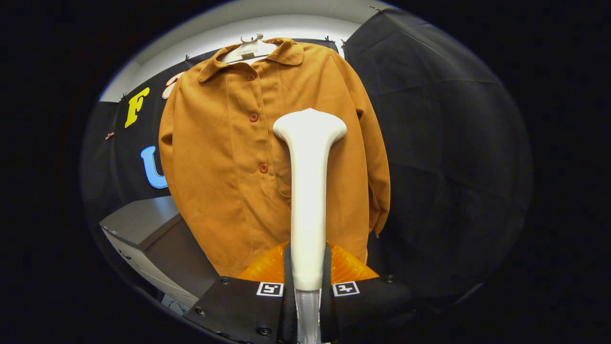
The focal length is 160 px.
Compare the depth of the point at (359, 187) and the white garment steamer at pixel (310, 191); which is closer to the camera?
Of the white garment steamer at pixel (310, 191) and the point at (359, 187), the one nearer the lens is the white garment steamer at pixel (310, 191).

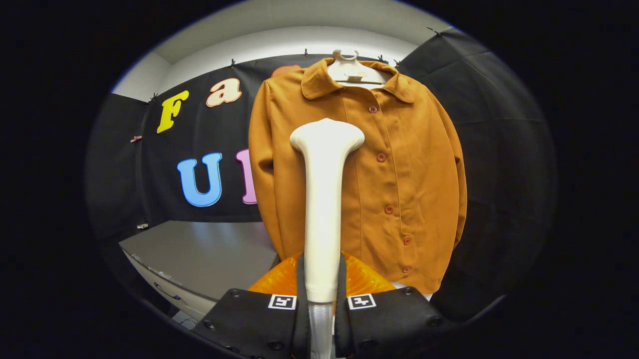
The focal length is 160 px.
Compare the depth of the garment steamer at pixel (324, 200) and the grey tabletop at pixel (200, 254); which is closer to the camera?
Of the grey tabletop at pixel (200, 254) and the garment steamer at pixel (324, 200), the one nearer the lens is the garment steamer.

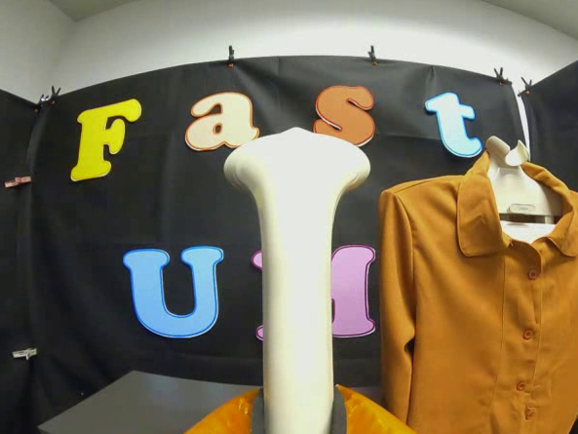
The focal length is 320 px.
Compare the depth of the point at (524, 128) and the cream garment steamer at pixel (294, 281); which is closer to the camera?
Of the cream garment steamer at pixel (294, 281) and the point at (524, 128), the one nearer the lens is the cream garment steamer at pixel (294, 281).

